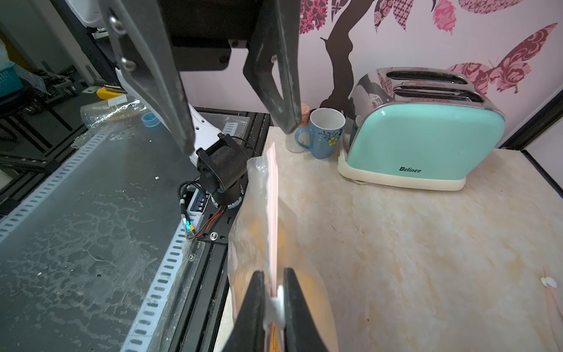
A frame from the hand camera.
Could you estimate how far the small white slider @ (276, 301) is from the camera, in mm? 81mm
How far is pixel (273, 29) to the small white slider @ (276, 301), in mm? 137mm
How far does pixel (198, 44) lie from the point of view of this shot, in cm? 13.4cm
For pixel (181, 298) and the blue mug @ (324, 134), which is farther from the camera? The blue mug @ (324, 134)
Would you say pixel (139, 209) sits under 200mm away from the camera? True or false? False
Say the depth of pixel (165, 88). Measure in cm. 8.5cm
